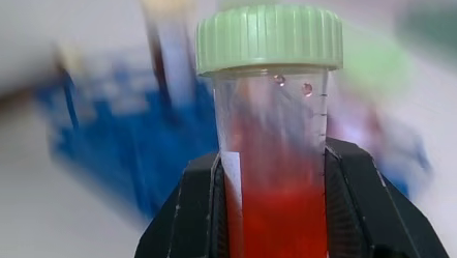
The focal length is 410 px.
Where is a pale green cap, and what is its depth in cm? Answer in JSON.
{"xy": [263, 34], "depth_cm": 7.9}
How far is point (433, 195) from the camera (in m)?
0.278
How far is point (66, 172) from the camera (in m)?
0.299
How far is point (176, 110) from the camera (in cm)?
28.7
